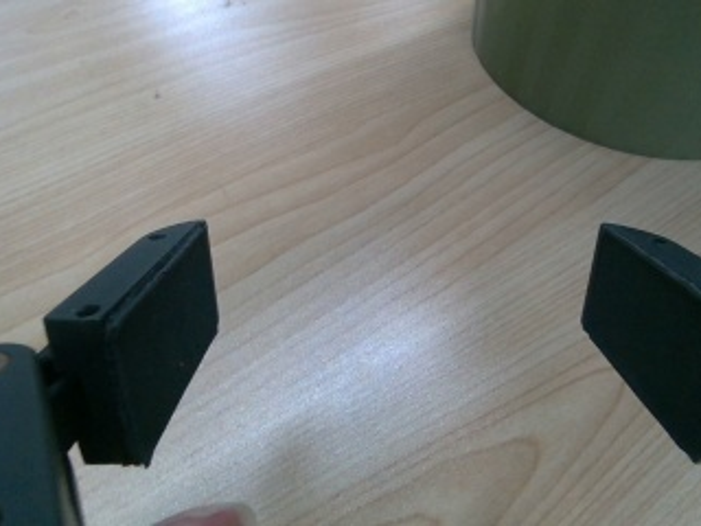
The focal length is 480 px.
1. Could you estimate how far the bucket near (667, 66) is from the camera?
About 16.2 centimetres
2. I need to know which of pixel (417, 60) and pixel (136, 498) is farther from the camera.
Pixel (417, 60)
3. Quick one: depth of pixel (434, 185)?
About 19.0 centimetres
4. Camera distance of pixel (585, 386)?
About 14.6 centimetres
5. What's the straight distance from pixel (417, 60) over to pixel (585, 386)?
About 16.9 centimetres
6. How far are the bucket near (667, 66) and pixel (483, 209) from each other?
About 8.1 centimetres
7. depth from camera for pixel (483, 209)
About 18.3 centimetres
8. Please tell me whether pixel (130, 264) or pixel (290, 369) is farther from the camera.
Pixel (290, 369)
